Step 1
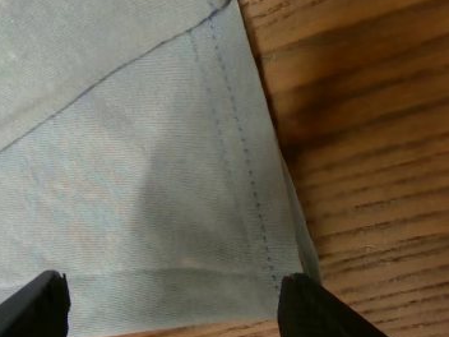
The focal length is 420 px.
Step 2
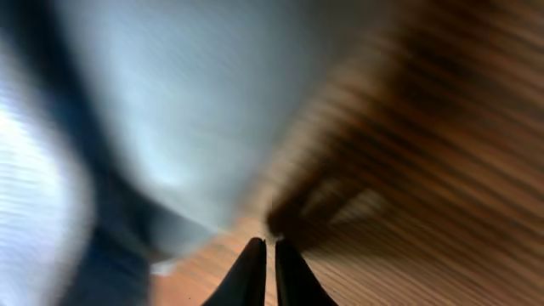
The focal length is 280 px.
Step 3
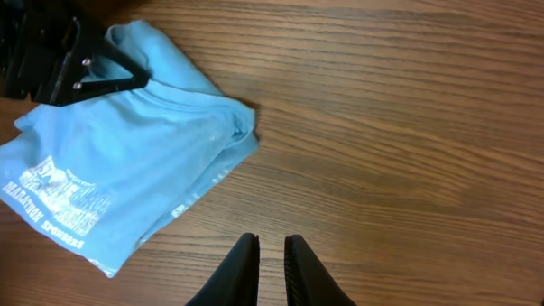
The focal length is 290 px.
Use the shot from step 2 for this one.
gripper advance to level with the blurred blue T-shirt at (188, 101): 0.007 m
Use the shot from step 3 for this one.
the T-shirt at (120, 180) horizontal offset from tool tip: left 0.155 m
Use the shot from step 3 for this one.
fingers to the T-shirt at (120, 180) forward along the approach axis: 0.182 m
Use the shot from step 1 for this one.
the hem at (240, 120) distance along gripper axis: 0.044 m
